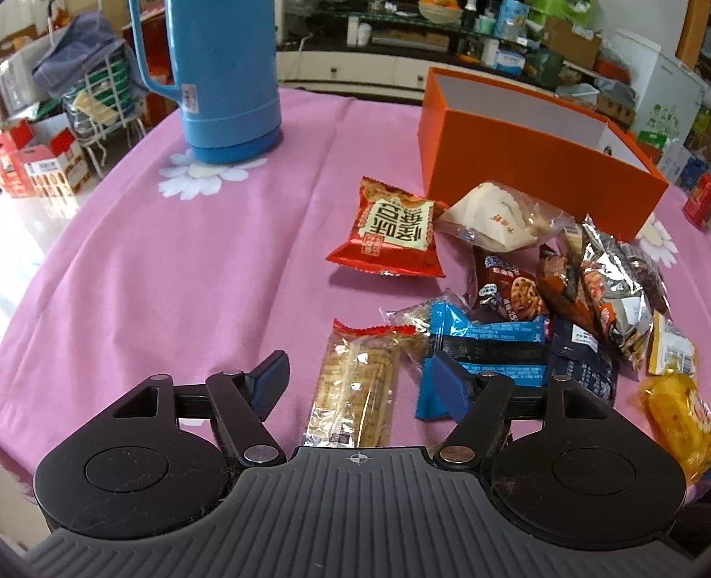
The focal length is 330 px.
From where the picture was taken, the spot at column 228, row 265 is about 0.263 m away.
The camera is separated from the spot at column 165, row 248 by 0.272 m.
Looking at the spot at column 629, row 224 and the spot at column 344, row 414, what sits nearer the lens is the spot at column 344, row 414.
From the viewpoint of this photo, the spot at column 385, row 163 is 0.369 m away.
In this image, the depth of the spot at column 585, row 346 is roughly 0.197 m.
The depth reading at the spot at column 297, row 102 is 0.477 m.
